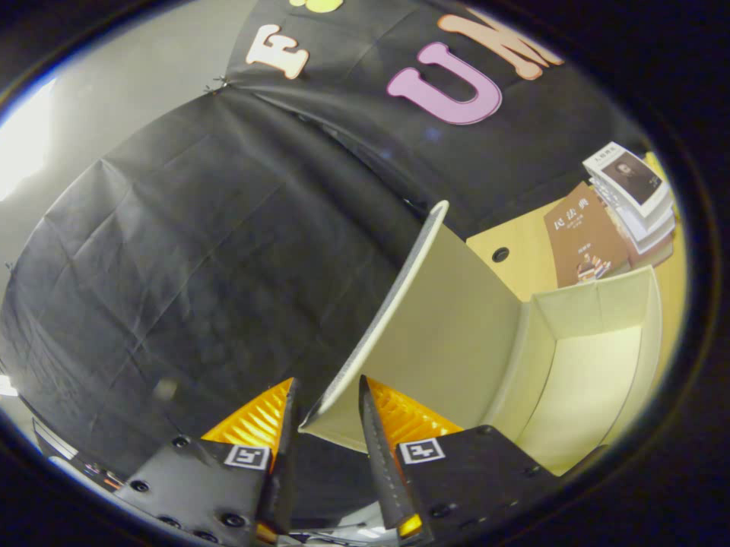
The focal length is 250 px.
Tell me which of the table at (x=524, y=262) and the surface at (x=280, y=147) is more distant from the lens.
surface at (x=280, y=147)
Distance from camera: which is greater, the surface at (x=141, y=298) or the surface at (x=312, y=123)?
surface at (x=312, y=123)
Estimate the distance between the camera and the surface at (x=506, y=220). (Unit: centimetres) Round it.
83
What's the depth to the surface at (x=247, y=284), in centimetres? Round it.
62
The surface at (x=261, y=314): less than 40 cm from camera?
No.
I want to know how far the surface at (x=312, y=123) is from the table at (x=524, y=262). (Unit: centimetres) Round it.
91
Estimate the true distance between the surface at (x=280, y=147) and the surface at (x=506, y=220). (Unit: centimetres) Round it.
88
How much distance separates the camera from the surface at (x=192, y=268), in centimetres? Round it.
56
